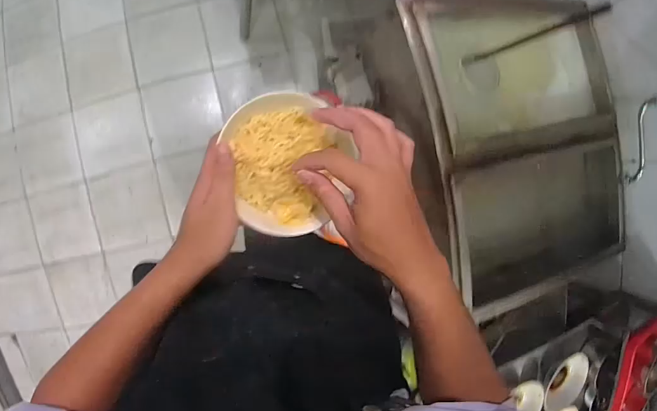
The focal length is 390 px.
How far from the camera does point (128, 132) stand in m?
1.359

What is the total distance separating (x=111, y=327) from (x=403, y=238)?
0.993 ft

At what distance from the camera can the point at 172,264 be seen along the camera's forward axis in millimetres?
360

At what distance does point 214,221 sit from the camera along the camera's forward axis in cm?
37.0

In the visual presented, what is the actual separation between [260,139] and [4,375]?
6.638 ft

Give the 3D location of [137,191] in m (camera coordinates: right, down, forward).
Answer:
(-0.735, -0.055, 1.384)

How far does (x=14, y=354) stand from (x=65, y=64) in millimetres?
1398

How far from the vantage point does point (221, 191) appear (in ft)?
1.224

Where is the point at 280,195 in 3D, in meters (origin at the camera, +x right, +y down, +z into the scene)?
(-0.053, -0.011, 0.430)

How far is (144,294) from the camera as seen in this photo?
0.353 m

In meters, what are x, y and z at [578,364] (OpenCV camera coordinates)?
(0.674, 0.393, 0.802)

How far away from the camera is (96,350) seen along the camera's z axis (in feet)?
1.071

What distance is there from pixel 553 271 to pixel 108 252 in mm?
1606

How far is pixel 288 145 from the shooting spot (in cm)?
42.0

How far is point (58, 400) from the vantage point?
300mm

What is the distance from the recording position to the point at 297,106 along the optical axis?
425mm
